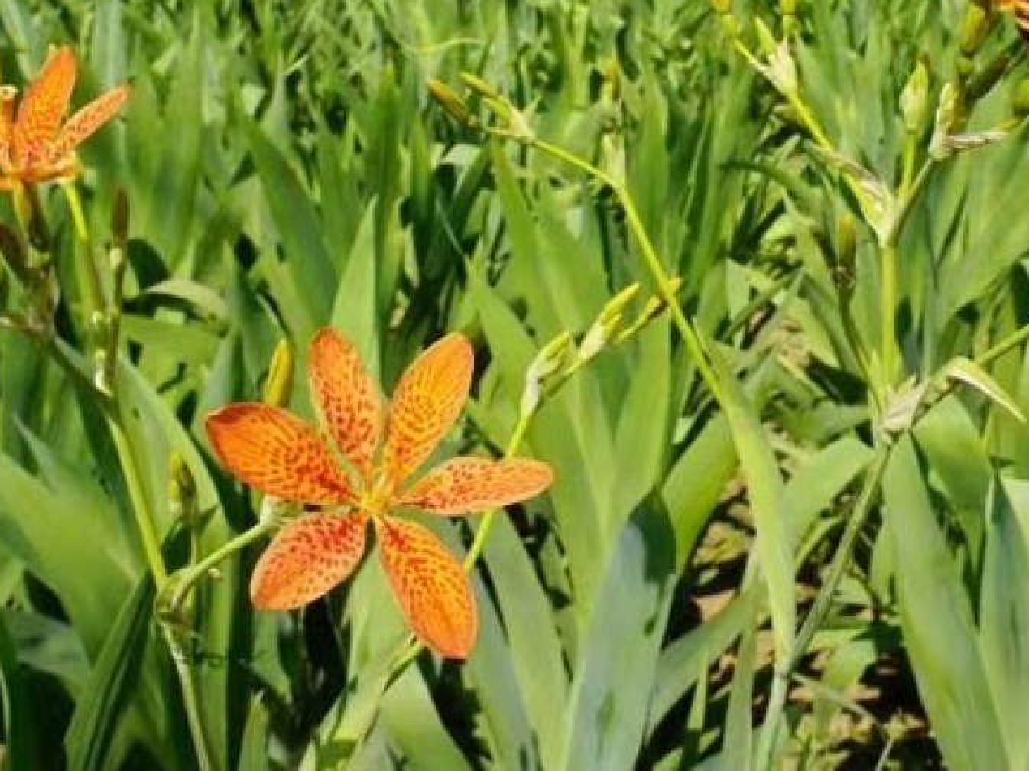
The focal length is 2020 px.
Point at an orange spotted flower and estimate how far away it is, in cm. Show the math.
Location: (370, 485)
Edges: (260, 403), (474, 638)
Size in pixels = √((474 - 260)² + (638 - 403)²) = 318 px
Actual size ≈ 4.9 cm
Distance = focal length × actual size / size in pixels = 2020 × 4.9 / 318 = 31.1 cm
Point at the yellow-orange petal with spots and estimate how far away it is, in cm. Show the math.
Location: (477, 485)
Edges: (396, 500), (552, 473)
Size in pixels = √((552 - 396)² + (500 - 473)²) = 158 px
Actual size ≈ 2.5 cm
Distance = focal length × actual size / size in pixels = 2020 × 2.5 / 158 = 32.0 cm
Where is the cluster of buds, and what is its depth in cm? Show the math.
Location: (589, 343)
Edges: (520, 398), (679, 279)
Size in pixels = √((679 - 520)² + (398 - 279)²) = 199 px
Actual size ≈ 3.7 cm
Distance = focal length × actual size / size in pixels = 2020 × 3.7 / 199 = 37.6 cm
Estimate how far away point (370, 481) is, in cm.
32.3
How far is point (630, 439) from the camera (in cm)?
54.1
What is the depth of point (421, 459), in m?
0.32
